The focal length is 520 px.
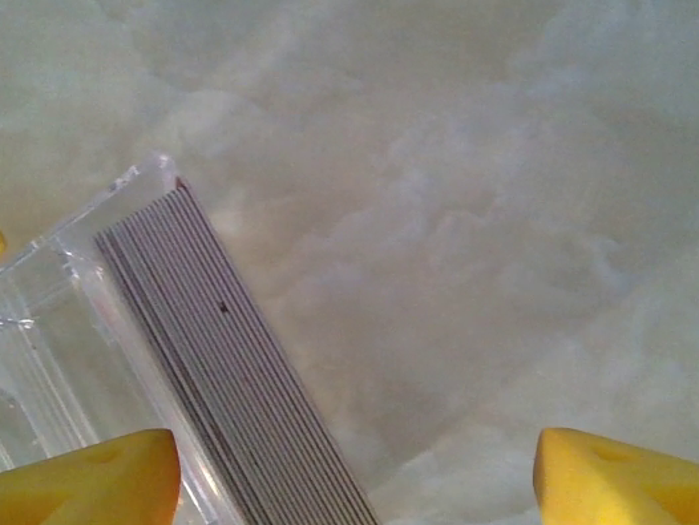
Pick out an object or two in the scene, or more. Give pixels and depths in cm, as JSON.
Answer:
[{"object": "tray", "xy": [8, 359], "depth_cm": 17.6}]

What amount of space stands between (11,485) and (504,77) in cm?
16.0

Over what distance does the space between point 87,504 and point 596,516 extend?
6.8 cm

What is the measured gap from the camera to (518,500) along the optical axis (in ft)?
0.53

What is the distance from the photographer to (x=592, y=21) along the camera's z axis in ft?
0.53

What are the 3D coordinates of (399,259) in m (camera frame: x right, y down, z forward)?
(0.016, -0.001, 0.166)

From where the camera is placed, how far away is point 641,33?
161 mm

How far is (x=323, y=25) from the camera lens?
169 mm

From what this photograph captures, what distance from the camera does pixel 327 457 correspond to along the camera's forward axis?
0.292ft

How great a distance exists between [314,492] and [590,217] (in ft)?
0.40

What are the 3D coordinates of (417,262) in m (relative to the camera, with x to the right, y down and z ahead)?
(0.022, 0.000, 0.166)

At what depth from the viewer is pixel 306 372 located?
6.63 inches

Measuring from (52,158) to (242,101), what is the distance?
0.223ft

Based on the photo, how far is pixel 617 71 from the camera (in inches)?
6.37

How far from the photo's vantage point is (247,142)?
0.17 metres
